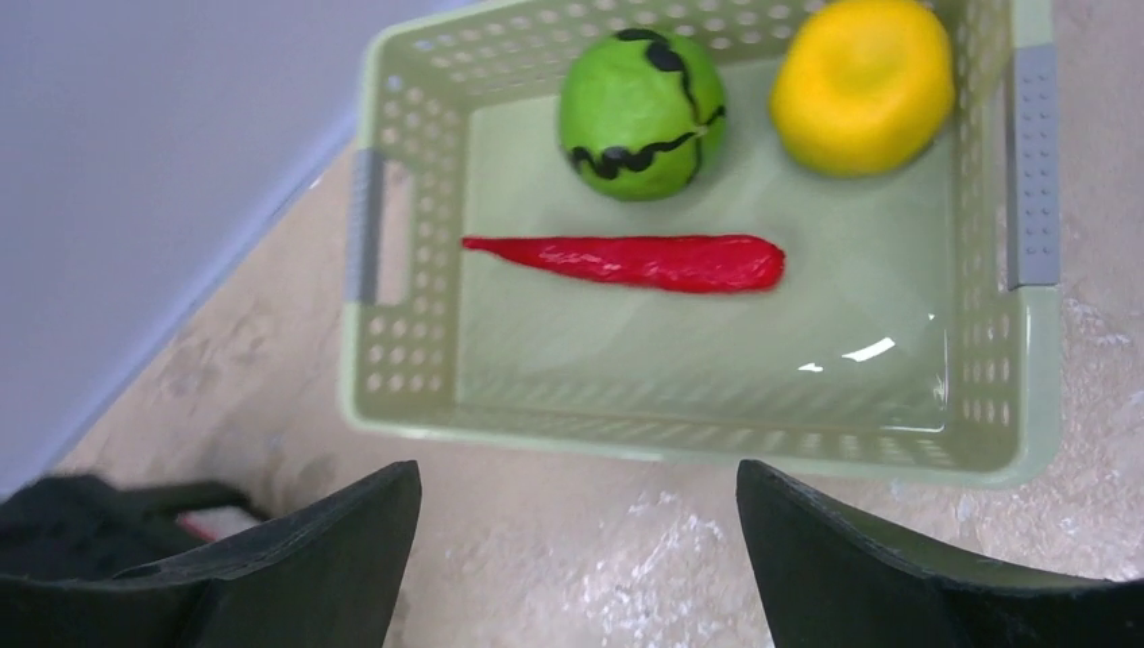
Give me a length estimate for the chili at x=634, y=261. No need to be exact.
14 cm

